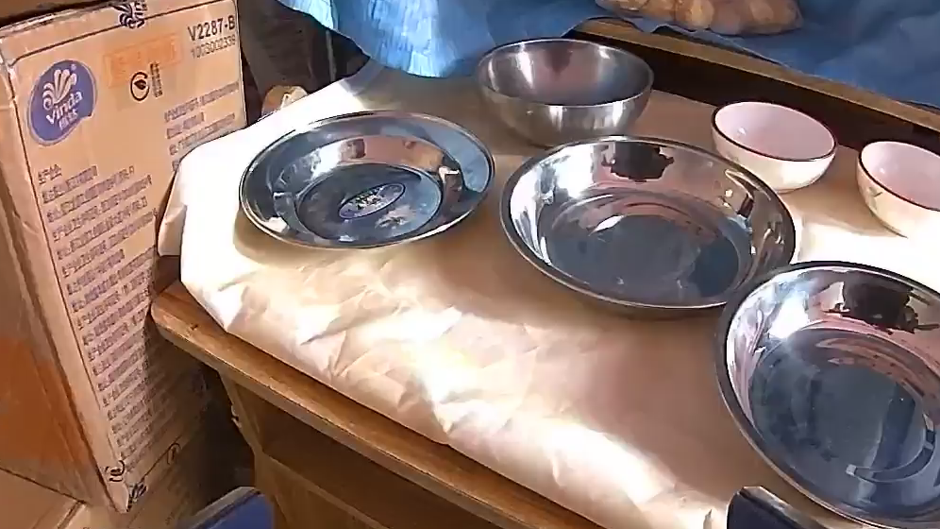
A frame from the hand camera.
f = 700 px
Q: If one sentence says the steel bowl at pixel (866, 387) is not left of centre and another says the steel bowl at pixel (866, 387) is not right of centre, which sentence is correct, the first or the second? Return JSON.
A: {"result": "the first"}
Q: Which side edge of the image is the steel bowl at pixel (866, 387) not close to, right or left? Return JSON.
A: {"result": "left"}
